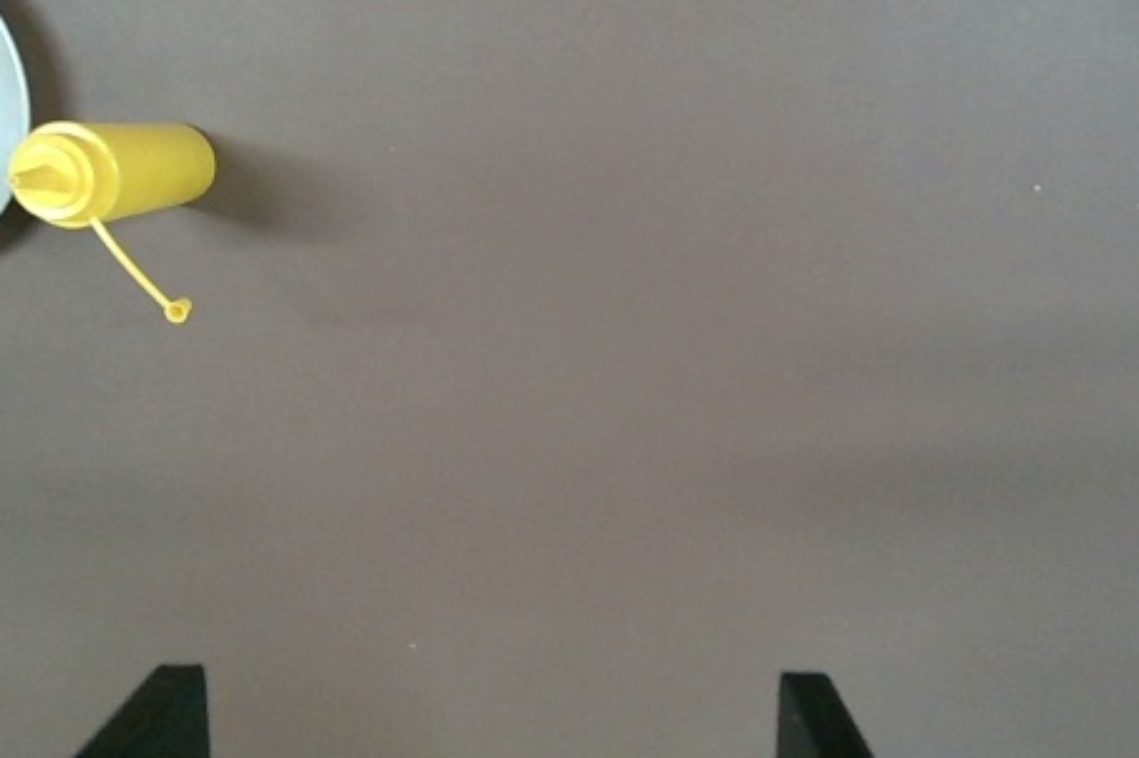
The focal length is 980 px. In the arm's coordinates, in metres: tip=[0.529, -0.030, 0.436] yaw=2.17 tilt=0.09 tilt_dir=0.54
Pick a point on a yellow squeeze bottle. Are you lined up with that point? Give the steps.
Yellow squeeze bottle: at (81, 172)
Going straight down, the gripper lands at: (543, 292)
Gap right in the picture: about -0.201 m
Gap up in the picture: about 0.080 m
Picture right, in the arm's axes = (cos(yaw), sin(yaw)) = (cos(2.17), sin(2.17)) = (-0.564, 0.826)
Picture up, in the arm's axes = (-sin(yaw), cos(yaw)) = (-0.826, -0.564)
Move = gap right * picture right + gap up * picture up = -0.201 * (-0.564, 0.826) + 0.080 * (-0.826, -0.564) = (0.047, -0.211) m
New position = tip + move = (0.529, -0.030) + (0.047, -0.211) = (0.576, -0.241) m
Distance to move = sqrt(0.047^2 + (-0.211)^2) = 0.216 m
Lined up (within 0.02 m)? 0.216 >= 0.02, so no
